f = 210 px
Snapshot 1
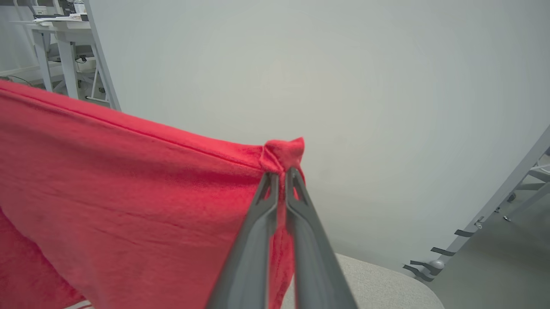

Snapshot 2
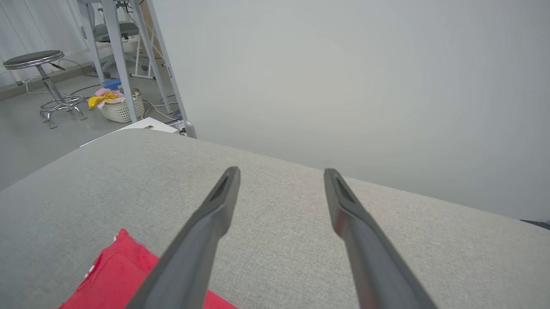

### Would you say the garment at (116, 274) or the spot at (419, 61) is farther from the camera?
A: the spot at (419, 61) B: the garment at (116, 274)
A

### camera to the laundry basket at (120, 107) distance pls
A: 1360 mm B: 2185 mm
A

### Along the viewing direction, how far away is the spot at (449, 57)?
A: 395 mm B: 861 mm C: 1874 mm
A

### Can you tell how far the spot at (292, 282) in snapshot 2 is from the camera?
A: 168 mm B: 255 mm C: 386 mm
B

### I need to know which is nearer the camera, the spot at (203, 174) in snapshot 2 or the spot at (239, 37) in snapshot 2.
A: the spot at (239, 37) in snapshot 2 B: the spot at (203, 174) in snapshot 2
B

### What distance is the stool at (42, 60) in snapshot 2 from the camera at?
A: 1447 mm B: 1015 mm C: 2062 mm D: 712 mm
A

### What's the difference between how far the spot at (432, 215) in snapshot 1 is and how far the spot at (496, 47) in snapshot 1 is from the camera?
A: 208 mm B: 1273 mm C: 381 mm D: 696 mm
A

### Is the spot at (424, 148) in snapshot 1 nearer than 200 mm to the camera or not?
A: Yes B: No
B

